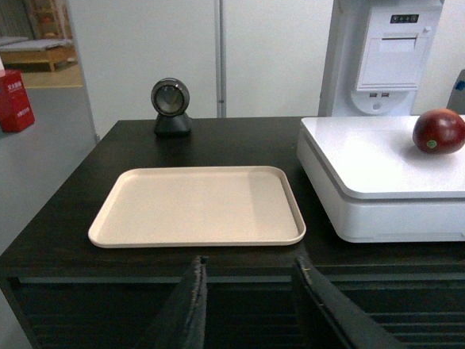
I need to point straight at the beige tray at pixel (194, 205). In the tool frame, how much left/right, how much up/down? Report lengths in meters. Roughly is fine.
0.04 meters to the left, 0.21 meters down
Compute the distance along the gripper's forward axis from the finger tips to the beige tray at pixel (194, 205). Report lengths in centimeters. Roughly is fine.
about 36 centimeters
